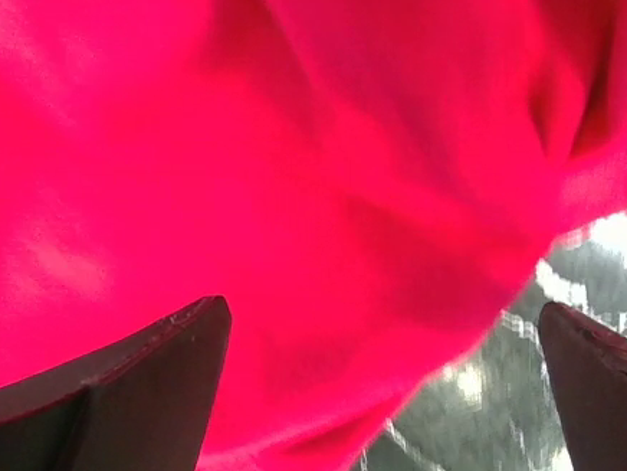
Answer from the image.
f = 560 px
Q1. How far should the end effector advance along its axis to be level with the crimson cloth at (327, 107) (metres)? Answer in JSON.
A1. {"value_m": 0.044}

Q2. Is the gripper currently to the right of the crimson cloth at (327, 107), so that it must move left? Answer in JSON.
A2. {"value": true}

